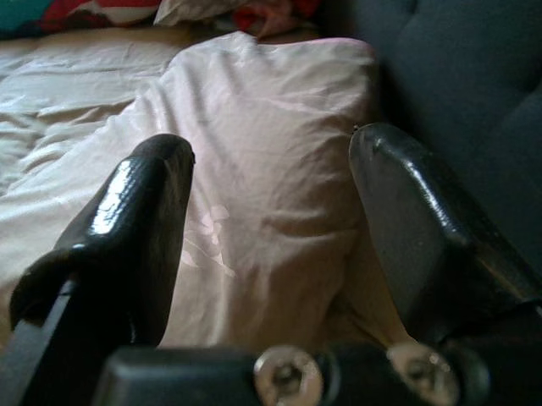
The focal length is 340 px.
What's nearer the camera in this picture, point (41, 73) or point (246, 166)? Tell me briefly. -> Of the two, point (41, 73) and point (246, 166), the one nearest the camera is point (246, 166).
From the camera's point of view, how much farther is point (262, 83) than point (235, 221)? Tell me briefly. -> The range offset of point (262, 83) beyond point (235, 221) is 20.9cm.
Estimate depth: point (239, 340). Tell me briefly. -> Point (239, 340) lies at roughly 21.5cm from the camera.
How far does point (41, 73) sit from point (436, 192)? Tell me briefly. -> distance from point (436, 192) to point (41, 73) is roughly 100.5cm
Nearer to camera: point (436, 192), or point (306, 333)? Tell me briefly. -> Of point (436, 192) and point (306, 333), the one in front from the camera's view is point (436, 192).
